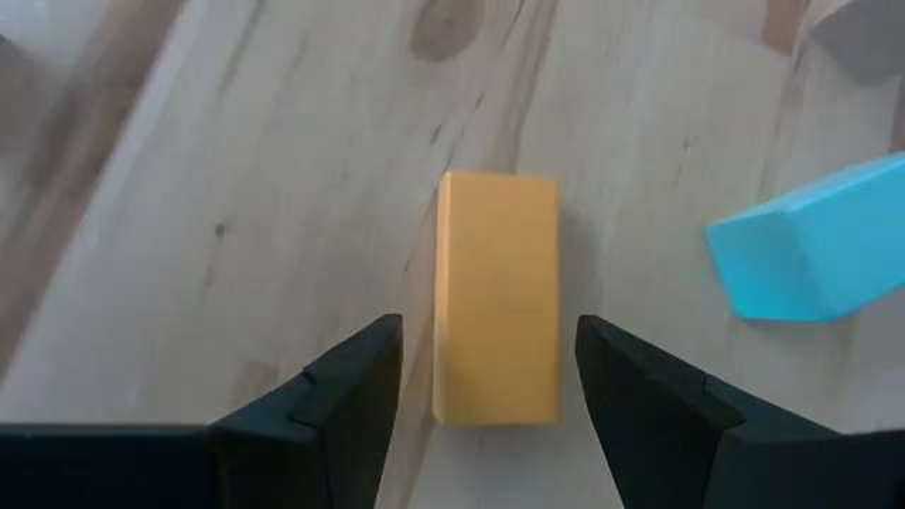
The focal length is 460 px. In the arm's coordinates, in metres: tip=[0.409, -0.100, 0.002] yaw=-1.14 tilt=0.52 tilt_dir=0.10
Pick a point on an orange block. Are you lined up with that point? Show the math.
Orange block: pixel (495, 299)
Where the gripper would land: (497, 338)
Error right in the image ≈ -0.001 m
Error up in the image ≈ 0.010 m
Image right, in the arm's axes = (cos(yaw), sin(yaw)) = (cos(-1.14), sin(-1.14)) = (0.418, -0.909)
Image up, in the arm's axes = (-sin(yaw), cos(yaw)) = (0.909, 0.418)
Move = error right · image right + error up · image up = -0.001 · (0.418, -0.909) + 0.010 · (0.909, 0.418) = (0.009, 0.005) m
Goal = tip + move = (0.409, -0.100) + (0.009, 0.005) = (0.418, -0.095) m
Length of the move = √(0.009² + 0.005²) = 0.010 m
Lined up (within 0.02 m)? 0.010 < 0.02, so yes
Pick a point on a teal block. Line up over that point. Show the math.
Teal block: pixel (813, 255)
Where the gripper would land: (497, 338)
Error right in the image ≈ 0.076 m
Error up in the image ≈ 0.020 m
Image right, in the arm's axes = (cos(yaw), sin(yaw)) = (cos(-1.14), sin(-1.14)) = (0.418, -0.909)
Image up, in the arm's axes = (-sin(yaw), cos(yaw)) = (0.909, 0.418)
Move = error right · image right + error up · image up = 0.076 · (0.418, -0.909) + 0.020 · (0.909, 0.418) = (0.050, -0.061) m
Goal = tip + move = (0.409, -0.100) + (0.050, -0.061) = (0.459, -0.161) m
Length of the move = √(0.050² + (-0.061)²) = 0.079 m
Lined up before the move (within 0.02 m)? 0.079 ≥ 0.02, so no
